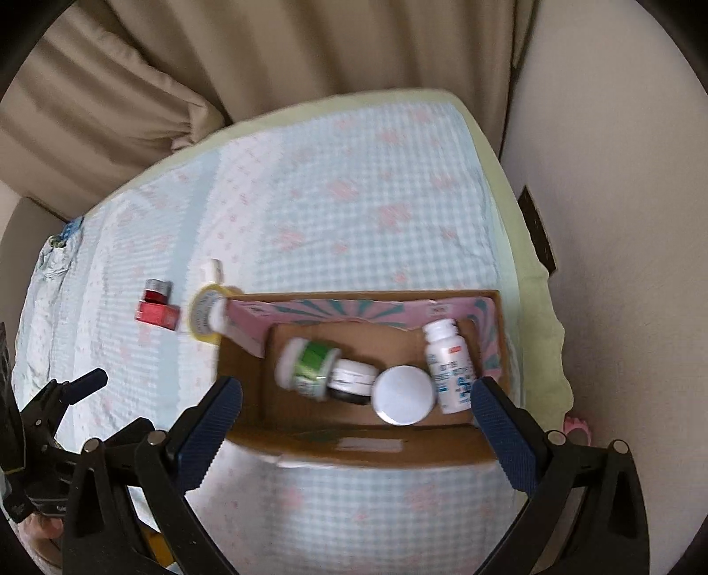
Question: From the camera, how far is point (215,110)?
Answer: around 22 in

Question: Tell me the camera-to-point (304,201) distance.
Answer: around 17 in

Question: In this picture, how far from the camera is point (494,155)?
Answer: around 17 in

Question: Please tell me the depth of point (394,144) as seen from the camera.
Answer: around 17 in

